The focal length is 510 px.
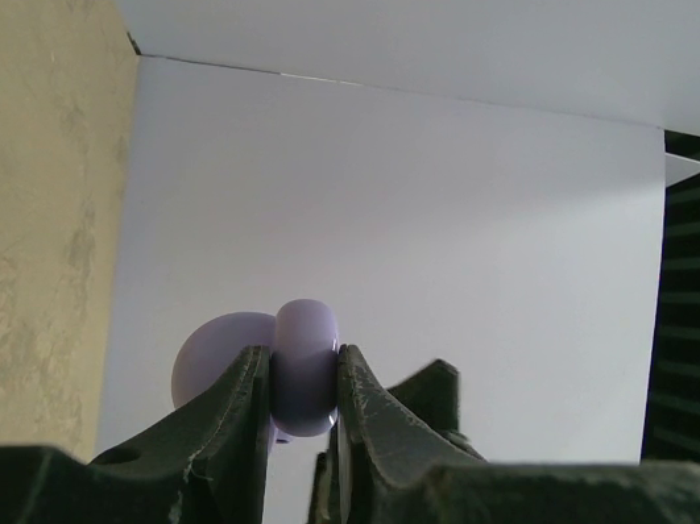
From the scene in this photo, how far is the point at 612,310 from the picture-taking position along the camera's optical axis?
0.928 meters

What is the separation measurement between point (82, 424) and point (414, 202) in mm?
578

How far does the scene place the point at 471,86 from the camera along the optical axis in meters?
0.830

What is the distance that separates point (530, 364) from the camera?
880 millimetres

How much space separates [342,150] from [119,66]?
0.344m

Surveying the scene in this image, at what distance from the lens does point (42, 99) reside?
1.404 ft

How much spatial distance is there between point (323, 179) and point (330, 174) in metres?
0.014

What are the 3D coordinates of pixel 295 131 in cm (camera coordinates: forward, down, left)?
(81.4, -20.8, 8.6)

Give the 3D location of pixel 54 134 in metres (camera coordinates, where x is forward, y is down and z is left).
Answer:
(0.460, -0.117, 0.272)

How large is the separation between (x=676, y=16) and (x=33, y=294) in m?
0.770

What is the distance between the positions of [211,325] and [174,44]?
0.693 metres

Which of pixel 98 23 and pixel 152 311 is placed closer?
pixel 98 23

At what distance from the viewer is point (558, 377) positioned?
89.2cm

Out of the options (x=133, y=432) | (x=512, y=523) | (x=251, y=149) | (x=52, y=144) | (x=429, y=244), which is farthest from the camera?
(x=429, y=244)

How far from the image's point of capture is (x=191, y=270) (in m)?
0.754

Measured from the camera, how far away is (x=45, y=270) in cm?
46.3

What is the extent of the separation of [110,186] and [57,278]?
196 millimetres

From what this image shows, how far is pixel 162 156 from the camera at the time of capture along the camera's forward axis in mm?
762

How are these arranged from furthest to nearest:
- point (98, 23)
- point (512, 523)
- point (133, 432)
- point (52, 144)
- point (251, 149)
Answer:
point (251, 149) → point (133, 432) → point (98, 23) → point (52, 144) → point (512, 523)

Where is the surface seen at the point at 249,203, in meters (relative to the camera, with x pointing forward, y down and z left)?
(0.784, -0.090, 0.154)

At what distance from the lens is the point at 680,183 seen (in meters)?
2.385

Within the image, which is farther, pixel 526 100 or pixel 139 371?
pixel 526 100

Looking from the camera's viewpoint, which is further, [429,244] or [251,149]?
[429,244]
